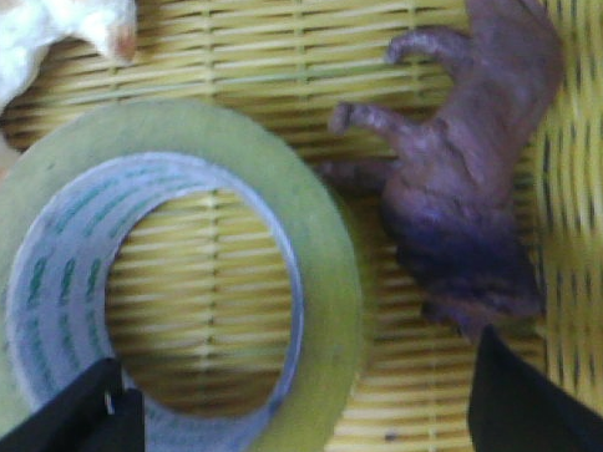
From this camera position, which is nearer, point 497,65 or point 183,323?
point 497,65

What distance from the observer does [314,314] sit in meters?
0.150

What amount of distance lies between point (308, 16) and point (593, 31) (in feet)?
0.293

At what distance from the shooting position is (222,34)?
8.42 inches

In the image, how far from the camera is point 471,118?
0.582 feet

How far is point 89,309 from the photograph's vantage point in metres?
0.197

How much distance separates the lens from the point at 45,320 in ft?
0.570

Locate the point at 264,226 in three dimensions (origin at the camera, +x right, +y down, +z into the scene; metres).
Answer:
(-0.013, 0.000, 0.212)

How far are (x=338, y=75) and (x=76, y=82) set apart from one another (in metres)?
0.092

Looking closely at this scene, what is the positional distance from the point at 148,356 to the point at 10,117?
9.6 cm

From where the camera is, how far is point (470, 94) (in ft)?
0.586

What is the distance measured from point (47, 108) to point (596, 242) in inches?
7.26

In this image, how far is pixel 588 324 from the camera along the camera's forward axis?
0.185m

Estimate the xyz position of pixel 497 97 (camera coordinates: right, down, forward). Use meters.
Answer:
(0.057, -0.037, 0.179)

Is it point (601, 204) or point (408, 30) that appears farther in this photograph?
point (408, 30)

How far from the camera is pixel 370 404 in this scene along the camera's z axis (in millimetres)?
205

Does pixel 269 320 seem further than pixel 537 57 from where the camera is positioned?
Yes

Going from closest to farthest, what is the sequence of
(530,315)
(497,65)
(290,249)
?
(290,249) < (497,65) < (530,315)

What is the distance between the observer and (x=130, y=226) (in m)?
0.207

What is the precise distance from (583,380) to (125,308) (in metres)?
0.148

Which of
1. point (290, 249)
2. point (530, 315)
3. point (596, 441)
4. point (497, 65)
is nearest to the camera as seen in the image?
point (596, 441)

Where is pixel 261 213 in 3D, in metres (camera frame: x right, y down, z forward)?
(-0.010, -0.003, 0.157)
